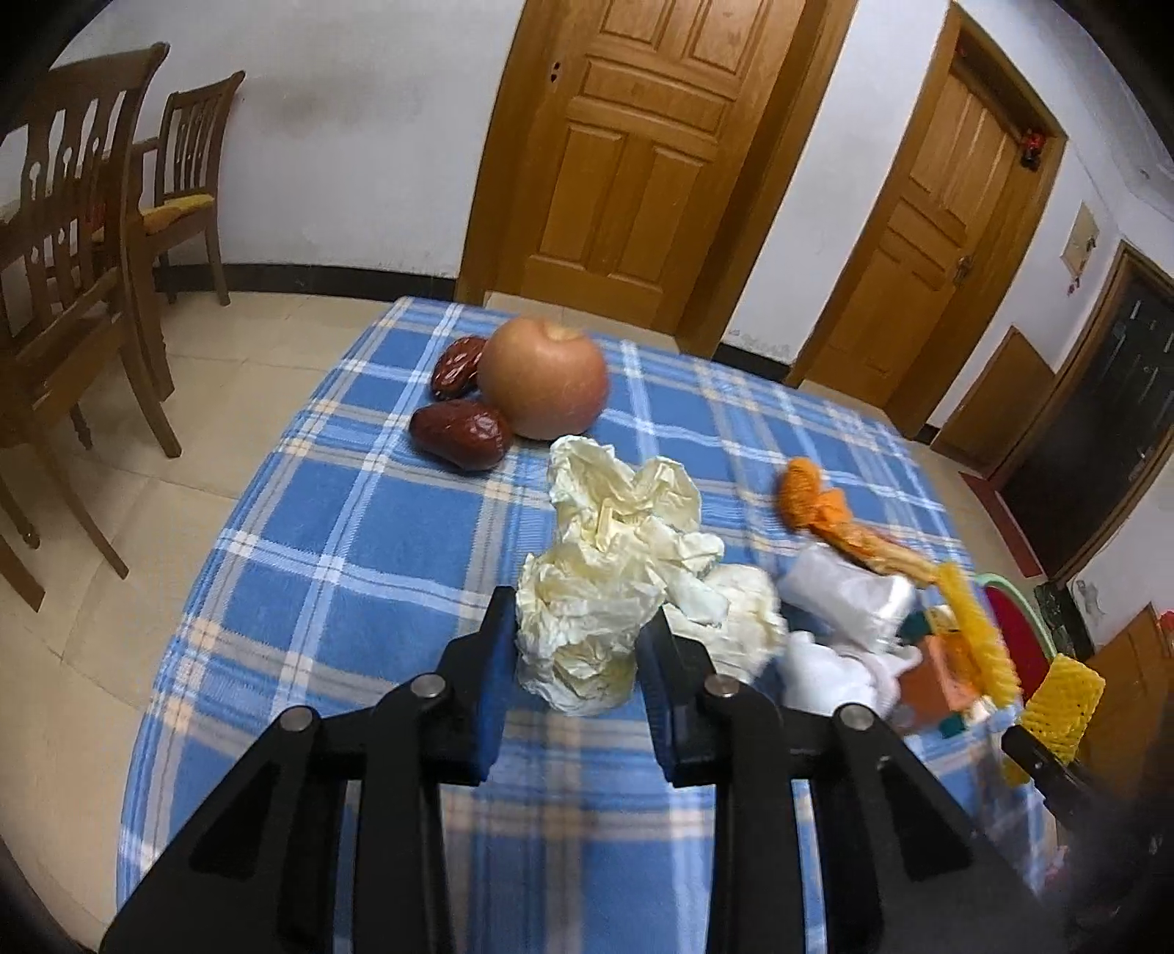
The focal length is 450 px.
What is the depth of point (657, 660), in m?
0.086
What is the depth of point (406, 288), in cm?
139.2
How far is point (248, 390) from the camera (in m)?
0.971
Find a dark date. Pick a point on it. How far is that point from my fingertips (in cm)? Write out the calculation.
Where the fingertips would meet: pixel (581, 603), depth ≈ 13.1 cm
Dark date: pixel (470, 435), depth ≈ 21.3 cm
Ahead = object depth - fingertip depth = 21.3 - 13.1 = 8.2 cm
Right of the fingertips ≈ -5.3 cm
Down from the fingertips ≈ -5.9 cm
Straight-line distance = sqrt(ahead^2 + right^2 + down^2) = sqrt(8.2^2 + (-5.3)^2 + (-5.9)^2) = 11.4 cm
